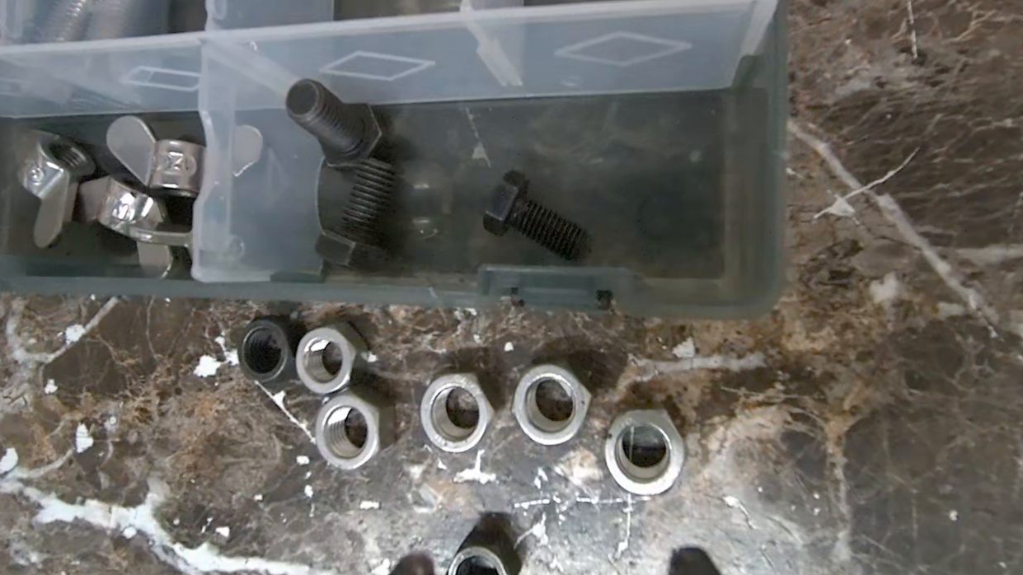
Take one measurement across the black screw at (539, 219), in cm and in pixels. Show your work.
Actual span ~ 3.3 cm
Edge pixels: (493, 196), (587, 243)
Span in the image = sqrt((587 - 493)**2 + (243 - 196)**2) = 105 px
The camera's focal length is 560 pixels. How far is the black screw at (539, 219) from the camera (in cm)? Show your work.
Depth = focal length * actual span / span in the image = 560 * 3.3 / 105 = 17.6 cm
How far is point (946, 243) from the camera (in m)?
0.165
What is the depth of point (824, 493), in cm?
16.9
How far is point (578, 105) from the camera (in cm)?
18.8
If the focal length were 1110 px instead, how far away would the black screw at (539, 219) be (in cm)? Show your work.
Depth = focal length * actual span / span in the image = 1110 * 3.3 / 105 = 34.9 cm
